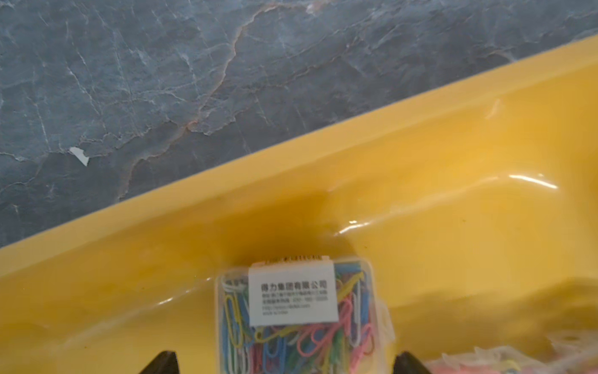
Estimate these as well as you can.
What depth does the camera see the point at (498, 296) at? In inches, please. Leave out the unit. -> 5.3
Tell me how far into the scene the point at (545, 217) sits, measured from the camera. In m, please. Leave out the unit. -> 0.139
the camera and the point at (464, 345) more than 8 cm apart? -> yes
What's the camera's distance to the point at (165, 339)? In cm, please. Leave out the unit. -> 12.7
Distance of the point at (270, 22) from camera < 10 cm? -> no
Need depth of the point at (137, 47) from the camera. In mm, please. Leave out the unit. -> 170
